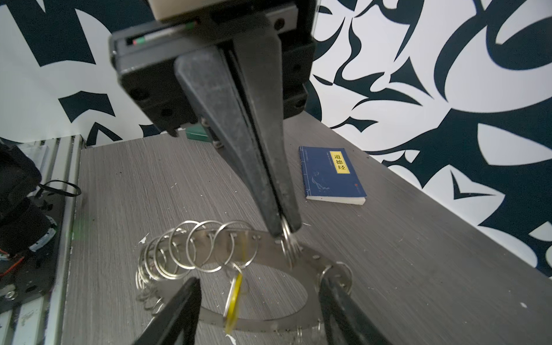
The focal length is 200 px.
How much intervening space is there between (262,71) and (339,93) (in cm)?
67.0

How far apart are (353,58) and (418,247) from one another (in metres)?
0.51

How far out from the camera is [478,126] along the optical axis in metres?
0.44

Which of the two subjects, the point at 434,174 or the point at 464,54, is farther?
the point at 434,174

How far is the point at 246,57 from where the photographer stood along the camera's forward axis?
8.4 centimetres

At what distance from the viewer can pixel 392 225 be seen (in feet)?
1.39

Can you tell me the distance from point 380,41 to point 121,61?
645mm

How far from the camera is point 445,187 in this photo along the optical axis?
1.674 ft

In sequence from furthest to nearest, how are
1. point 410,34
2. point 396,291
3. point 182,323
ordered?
point 410,34 > point 396,291 > point 182,323

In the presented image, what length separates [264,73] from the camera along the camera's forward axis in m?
0.09

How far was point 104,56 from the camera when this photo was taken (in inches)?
17.19

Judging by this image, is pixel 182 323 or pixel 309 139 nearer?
pixel 182 323

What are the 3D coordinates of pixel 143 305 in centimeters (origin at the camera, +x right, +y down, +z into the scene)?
(-17.9, 16.8, 25.0)

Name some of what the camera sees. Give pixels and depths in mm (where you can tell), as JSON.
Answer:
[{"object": "blue book", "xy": [330, 175], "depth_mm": 492}, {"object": "yellow tag", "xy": [234, 299]}, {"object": "keyring", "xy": [310, 258]}]

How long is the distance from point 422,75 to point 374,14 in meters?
0.20

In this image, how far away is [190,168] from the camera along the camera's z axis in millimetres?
459

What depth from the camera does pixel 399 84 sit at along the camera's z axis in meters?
0.54

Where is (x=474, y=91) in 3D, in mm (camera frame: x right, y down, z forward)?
(404, -155, 437)
